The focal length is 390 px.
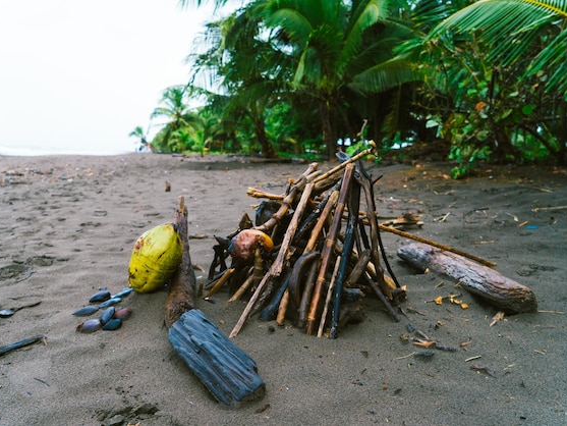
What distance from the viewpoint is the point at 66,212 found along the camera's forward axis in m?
4.67

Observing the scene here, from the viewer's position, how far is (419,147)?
31.5 ft

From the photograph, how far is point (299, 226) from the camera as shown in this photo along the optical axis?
212 centimetres

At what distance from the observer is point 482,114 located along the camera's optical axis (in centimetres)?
544

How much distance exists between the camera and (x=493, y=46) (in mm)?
5112

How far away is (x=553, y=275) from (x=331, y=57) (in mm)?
7619

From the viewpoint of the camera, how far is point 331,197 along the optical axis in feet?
6.57

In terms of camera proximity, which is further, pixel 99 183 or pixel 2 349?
pixel 99 183

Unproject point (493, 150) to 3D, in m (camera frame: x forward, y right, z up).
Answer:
(6.66, 3.51, 1.05)

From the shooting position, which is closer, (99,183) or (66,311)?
(66,311)

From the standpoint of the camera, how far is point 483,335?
6.27 feet

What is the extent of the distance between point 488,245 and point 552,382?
184 centimetres

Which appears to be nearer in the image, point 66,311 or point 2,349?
point 2,349

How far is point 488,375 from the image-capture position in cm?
164

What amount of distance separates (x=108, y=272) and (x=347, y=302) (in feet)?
5.63

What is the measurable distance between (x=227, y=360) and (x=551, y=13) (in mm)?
3912

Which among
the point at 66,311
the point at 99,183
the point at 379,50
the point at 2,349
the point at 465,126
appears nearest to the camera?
the point at 2,349

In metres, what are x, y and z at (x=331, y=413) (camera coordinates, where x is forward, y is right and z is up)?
(1.41, 0.17, -0.72)

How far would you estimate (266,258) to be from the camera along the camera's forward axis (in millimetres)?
2023

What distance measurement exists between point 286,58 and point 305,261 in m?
9.98

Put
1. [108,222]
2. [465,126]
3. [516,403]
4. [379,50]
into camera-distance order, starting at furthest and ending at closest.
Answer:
[379,50] > [465,126] > [108,222] > [516,403]

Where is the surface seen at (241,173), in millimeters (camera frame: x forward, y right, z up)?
(8848, -955, 891)

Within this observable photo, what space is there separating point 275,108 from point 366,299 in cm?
1657
